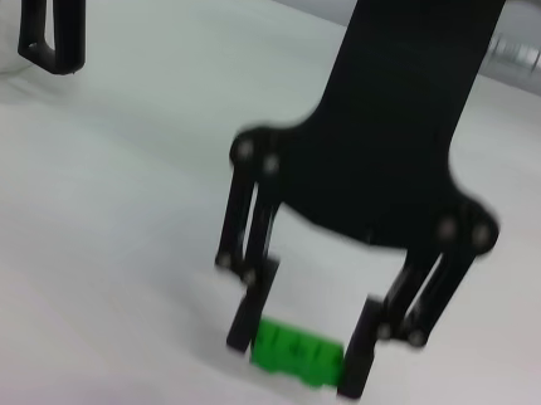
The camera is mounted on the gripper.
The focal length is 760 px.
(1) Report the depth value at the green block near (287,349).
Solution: It's 28.5 cm away.
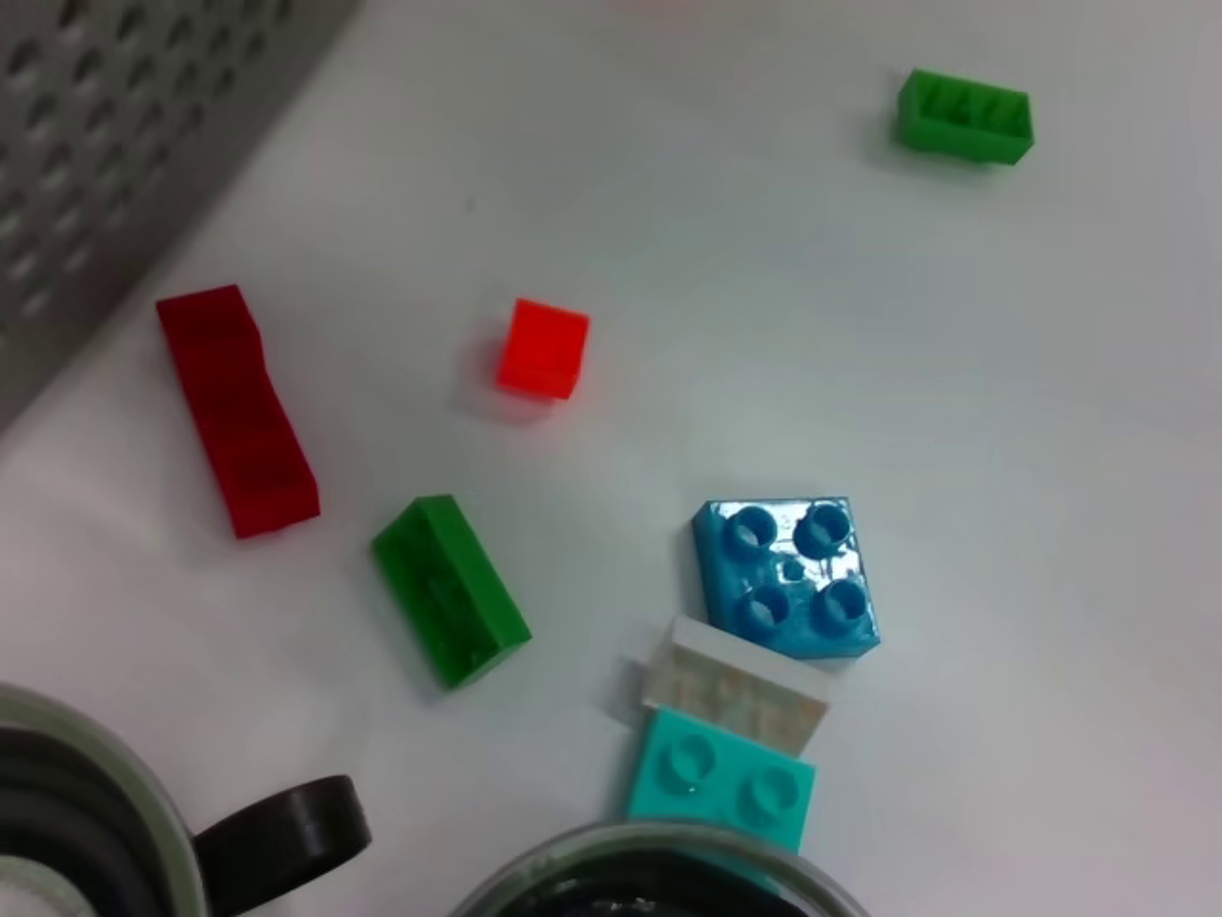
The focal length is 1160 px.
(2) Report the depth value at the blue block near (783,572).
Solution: It's 23.0 cm away.
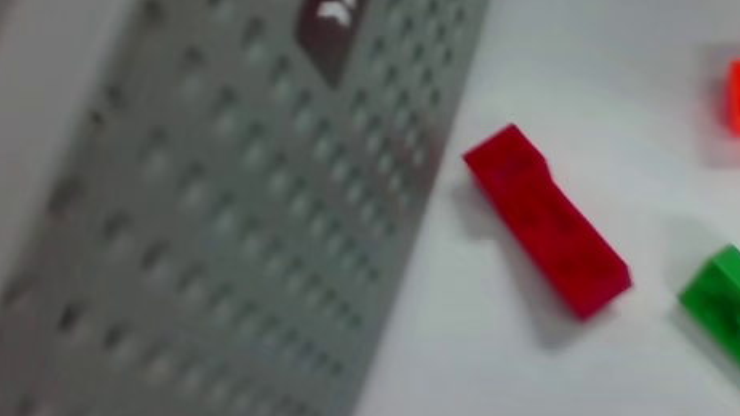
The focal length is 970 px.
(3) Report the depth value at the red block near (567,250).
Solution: It's 22.8 cm away.
